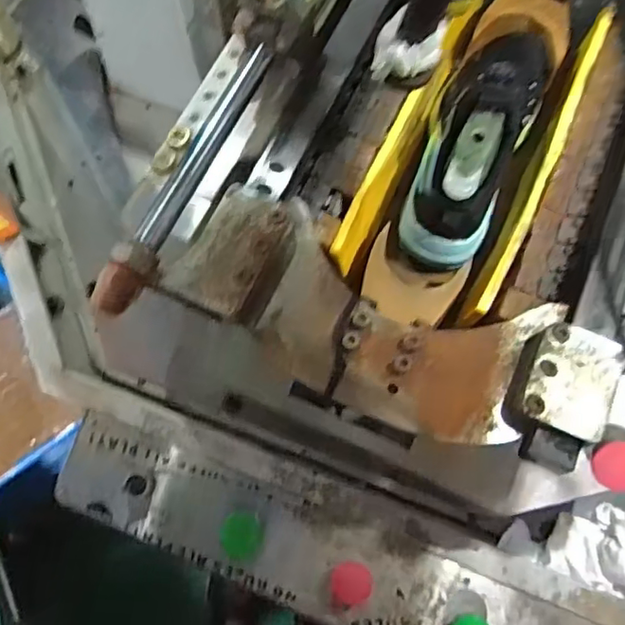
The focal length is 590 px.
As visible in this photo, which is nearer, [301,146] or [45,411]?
[301,146]

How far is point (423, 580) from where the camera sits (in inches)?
23.61

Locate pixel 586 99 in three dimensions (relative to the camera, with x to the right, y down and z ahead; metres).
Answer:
(0.279, -0.217, 0.613)

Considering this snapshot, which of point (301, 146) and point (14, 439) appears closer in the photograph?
point (301, 146)

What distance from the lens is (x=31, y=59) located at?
94.5 cm

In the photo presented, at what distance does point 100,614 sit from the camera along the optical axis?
4.501ft

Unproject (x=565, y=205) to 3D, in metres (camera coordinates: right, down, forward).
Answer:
(0.238, -0.100, 0.565)

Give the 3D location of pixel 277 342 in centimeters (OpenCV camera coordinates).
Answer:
(-2.8, 2.4, 48.1)

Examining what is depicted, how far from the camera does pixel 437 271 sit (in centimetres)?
60.9

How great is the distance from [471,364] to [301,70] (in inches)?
12.92

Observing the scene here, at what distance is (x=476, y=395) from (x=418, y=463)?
0.337ft

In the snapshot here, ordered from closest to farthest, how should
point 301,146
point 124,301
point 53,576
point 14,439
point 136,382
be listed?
1. point 124,301
2. point 301,146
3. point 136,382
4. point 14,439
5. point 53,576

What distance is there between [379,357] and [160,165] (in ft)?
0.928

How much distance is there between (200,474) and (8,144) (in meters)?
0.585

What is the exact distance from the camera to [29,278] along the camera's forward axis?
0.705 m

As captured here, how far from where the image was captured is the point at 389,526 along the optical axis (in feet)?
2.001

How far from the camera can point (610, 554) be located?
25.11 inches

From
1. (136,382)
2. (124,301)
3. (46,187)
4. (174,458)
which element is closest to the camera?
(124,301)

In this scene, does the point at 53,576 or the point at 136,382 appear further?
the point at 53,576

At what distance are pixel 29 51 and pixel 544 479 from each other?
97.3 centimetres

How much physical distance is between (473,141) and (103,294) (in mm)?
348

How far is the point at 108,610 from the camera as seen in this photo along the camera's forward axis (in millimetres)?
1382

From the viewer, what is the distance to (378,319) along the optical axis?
19.29 inches
